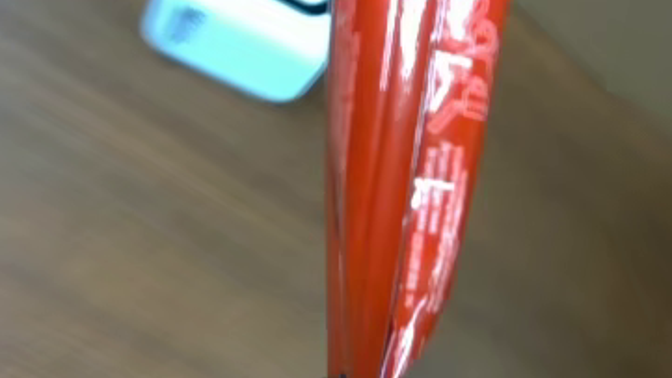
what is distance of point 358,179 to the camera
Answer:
Around 79 mm.
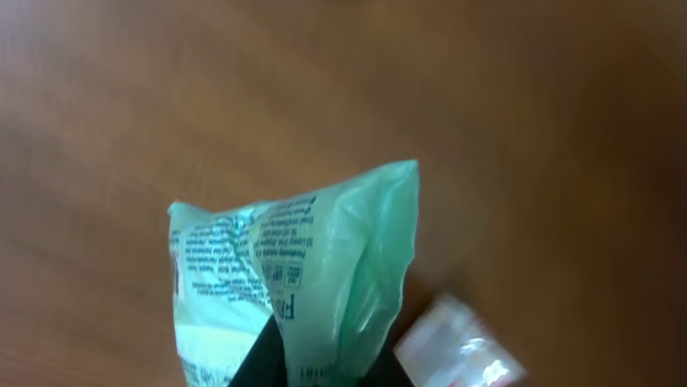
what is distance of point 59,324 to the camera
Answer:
Around 283 mm.
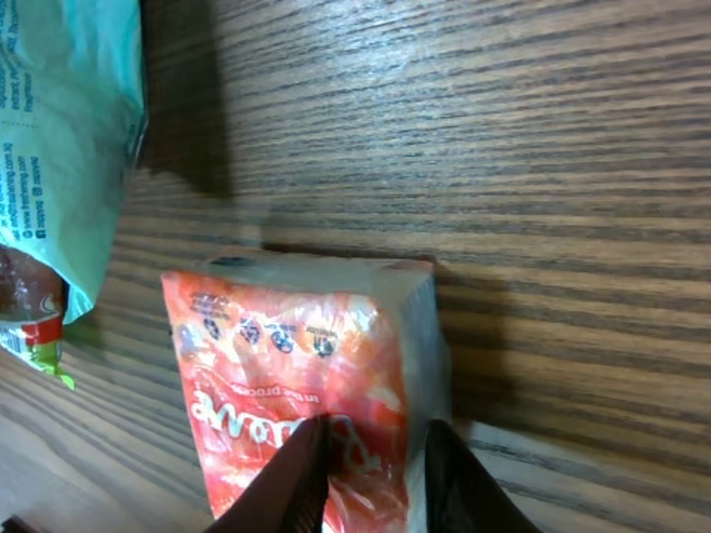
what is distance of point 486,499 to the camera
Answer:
Around 61 mm.
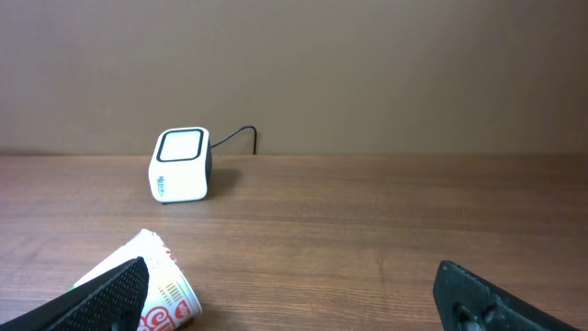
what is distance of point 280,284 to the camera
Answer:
Around 325 mm.
